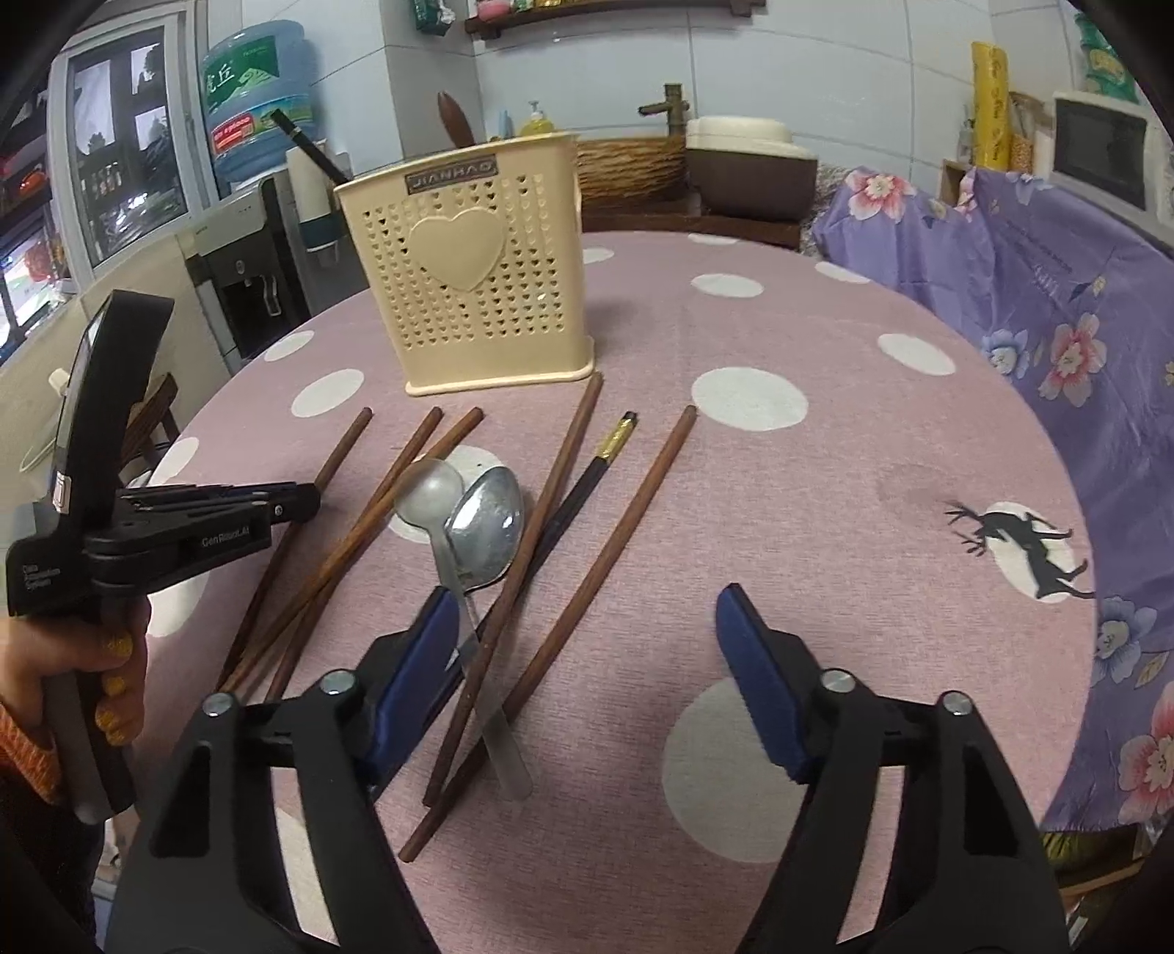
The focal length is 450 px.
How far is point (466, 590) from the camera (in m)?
0.176
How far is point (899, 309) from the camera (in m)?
0.354
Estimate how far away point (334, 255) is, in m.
0.759
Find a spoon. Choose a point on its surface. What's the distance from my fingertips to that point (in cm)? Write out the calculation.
Where the fingertips would meet: at (591, 598), depth ~ 12.9 cm
Spoon: at (486, 521), depth ~ 18.1 cm
Ahead = object depth - fingertip depth = 18.1 - 12.9 = 5.2 cm
Right of the fingertips ~ -4.2 cm
Down from the fingertips ~ -1.7 cm
Straight-line distance = sqrt(ahead**2 + right**2 + down**2) = sqrt(5.2**2 + (-4.2)**2 + (-1.7)**2) = 6.9 cm
